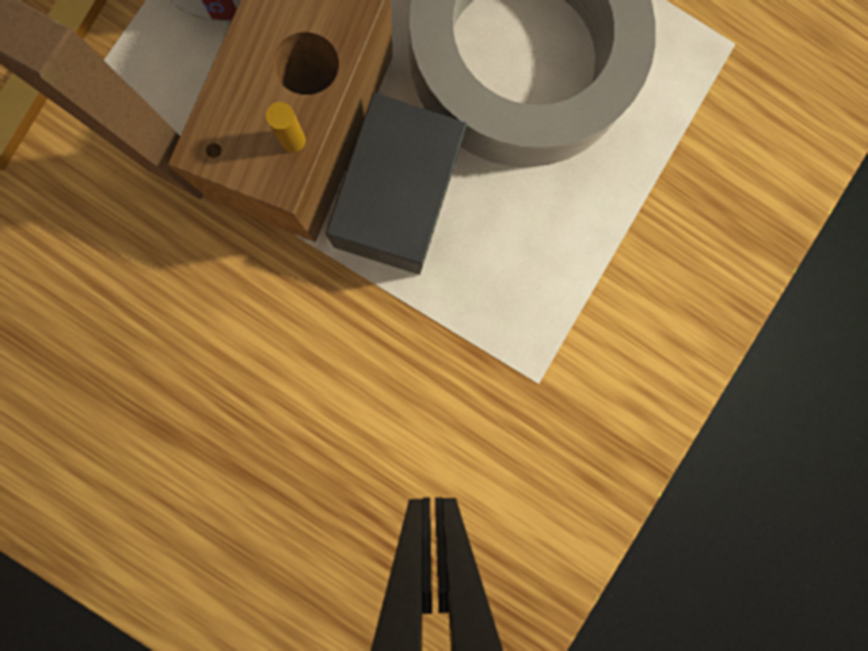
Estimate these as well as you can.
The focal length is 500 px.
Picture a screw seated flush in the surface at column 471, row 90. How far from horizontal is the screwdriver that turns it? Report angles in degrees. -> ~90°
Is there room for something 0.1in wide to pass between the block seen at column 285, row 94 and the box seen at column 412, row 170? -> Yes
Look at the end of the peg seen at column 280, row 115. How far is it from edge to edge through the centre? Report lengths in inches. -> ~0.4in
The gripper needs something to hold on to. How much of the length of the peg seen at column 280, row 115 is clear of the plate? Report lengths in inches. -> ~0.8in
